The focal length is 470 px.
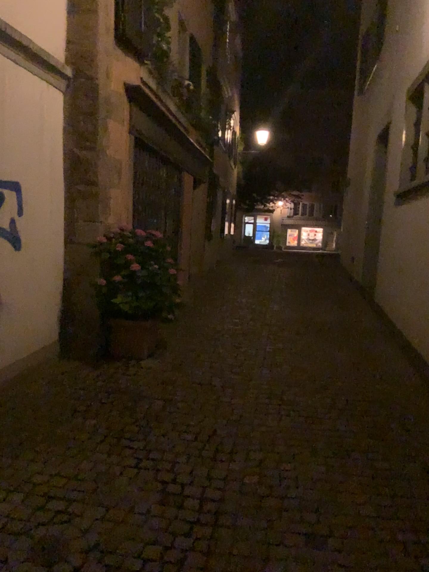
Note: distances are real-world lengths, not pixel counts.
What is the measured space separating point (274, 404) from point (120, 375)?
1.41 metres

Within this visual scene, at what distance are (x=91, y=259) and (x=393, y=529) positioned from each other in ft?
11.0

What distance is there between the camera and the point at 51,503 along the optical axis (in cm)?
245

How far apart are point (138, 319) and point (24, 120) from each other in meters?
2.08

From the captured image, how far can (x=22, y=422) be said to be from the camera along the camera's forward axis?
3244mm

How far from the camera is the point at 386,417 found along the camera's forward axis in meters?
3.55

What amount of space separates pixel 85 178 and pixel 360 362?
3.26 metres

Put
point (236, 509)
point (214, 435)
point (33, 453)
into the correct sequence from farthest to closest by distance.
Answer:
1. point (214, 435)
2. point (33, 453)
3. point (236, 509)

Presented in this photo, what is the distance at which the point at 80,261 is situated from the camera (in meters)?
4.52

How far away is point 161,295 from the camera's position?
469 centimetres

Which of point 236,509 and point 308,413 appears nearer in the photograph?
point 236,509

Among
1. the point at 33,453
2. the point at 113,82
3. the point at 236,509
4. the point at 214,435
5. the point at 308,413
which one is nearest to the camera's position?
the point at 236,509

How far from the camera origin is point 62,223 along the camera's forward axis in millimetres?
4430

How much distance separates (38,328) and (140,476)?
202cm

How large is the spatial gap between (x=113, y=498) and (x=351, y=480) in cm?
134

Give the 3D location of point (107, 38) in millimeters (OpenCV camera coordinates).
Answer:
(-1017, -2311, 4531)

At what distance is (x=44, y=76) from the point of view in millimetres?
3961

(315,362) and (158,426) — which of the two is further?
(315,362)

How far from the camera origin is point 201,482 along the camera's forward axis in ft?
8.90

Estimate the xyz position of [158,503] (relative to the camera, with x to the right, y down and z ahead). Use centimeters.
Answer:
(-29, 118, 251)

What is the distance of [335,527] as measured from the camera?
234 centimetres

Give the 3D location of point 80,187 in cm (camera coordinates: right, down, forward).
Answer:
(-125, -87, 447)
